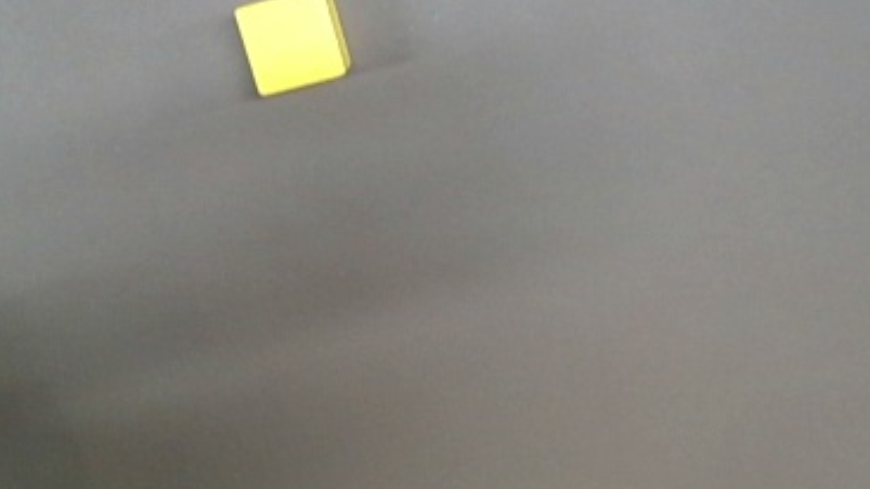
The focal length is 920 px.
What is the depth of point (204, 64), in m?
0.548
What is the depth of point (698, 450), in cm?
63.7
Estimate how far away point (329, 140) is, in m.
0.565
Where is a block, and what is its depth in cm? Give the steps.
Location: (294, 31)
Endpoints: (247, 53), (341, 28)
Apparent span = √((341 − 247)² + (53 − 28)²) = 97 px
Physical span ≈ 5.4 cm
Depth = focal length × physical span / apparent span = 920 × 5.4 / 97 = 51.2 cm
